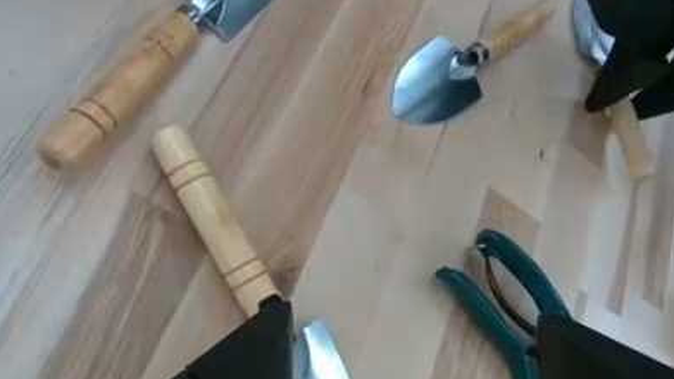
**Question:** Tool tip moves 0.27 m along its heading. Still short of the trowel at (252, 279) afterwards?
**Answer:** No.

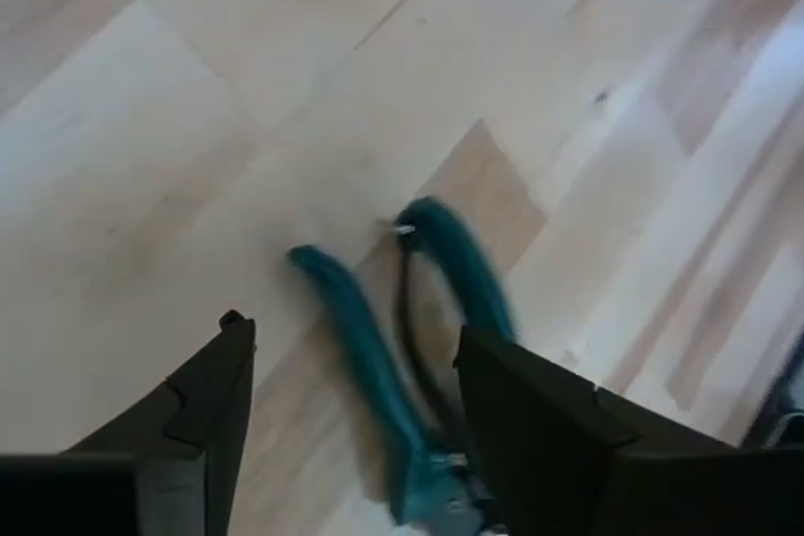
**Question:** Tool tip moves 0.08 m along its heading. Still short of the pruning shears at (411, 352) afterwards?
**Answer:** No.

